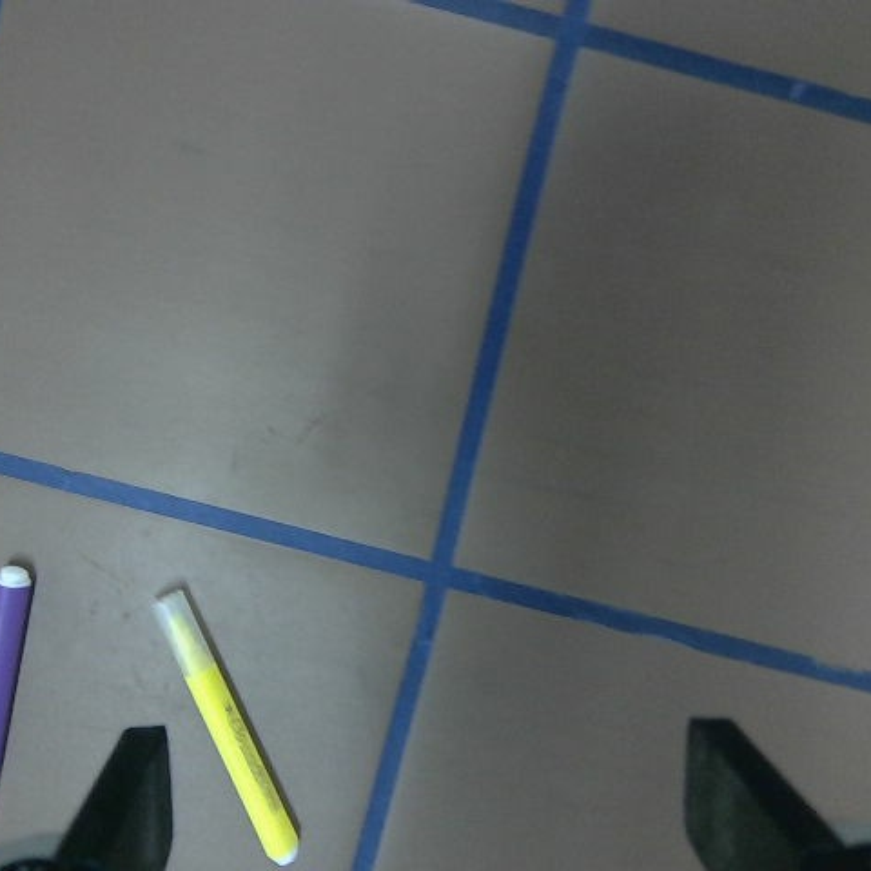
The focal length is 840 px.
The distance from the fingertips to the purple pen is 27.0 centimeters.
